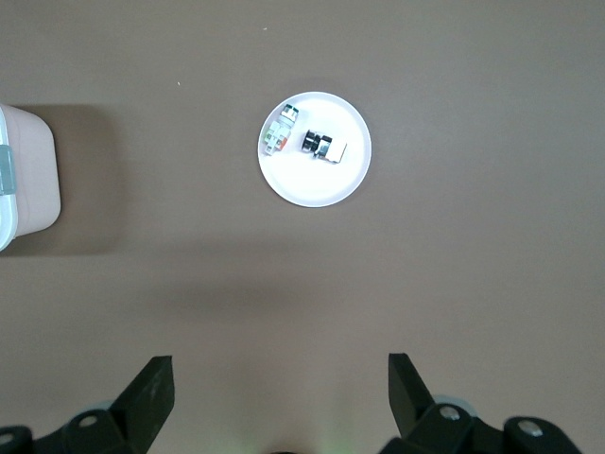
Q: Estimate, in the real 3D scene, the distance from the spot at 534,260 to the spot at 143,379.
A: about 67.3 cm
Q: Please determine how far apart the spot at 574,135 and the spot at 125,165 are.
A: about 75.4 cm
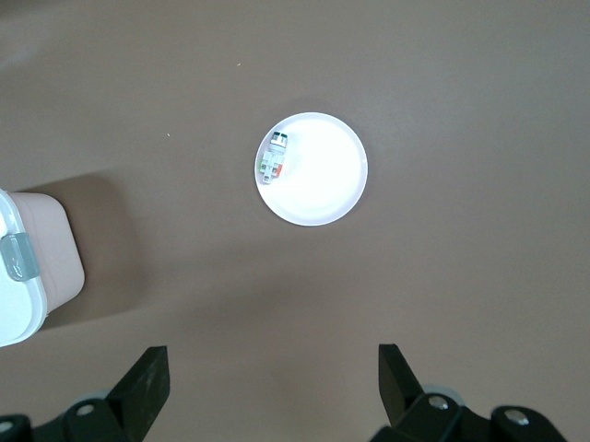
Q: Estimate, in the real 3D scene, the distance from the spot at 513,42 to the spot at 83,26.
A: about 70.3 cm
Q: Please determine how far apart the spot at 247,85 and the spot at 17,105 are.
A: about 40.9 cm
